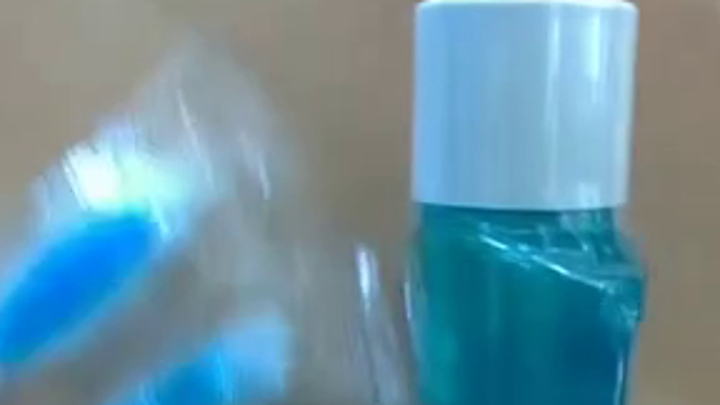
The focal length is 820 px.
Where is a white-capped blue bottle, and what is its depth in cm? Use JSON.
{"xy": [526, 266], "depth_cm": 7.4}
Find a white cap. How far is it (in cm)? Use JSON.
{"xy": [526, 56], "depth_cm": 7.2}
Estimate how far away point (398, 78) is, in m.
0.10
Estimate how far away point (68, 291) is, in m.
0.10
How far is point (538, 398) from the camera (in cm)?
7.8
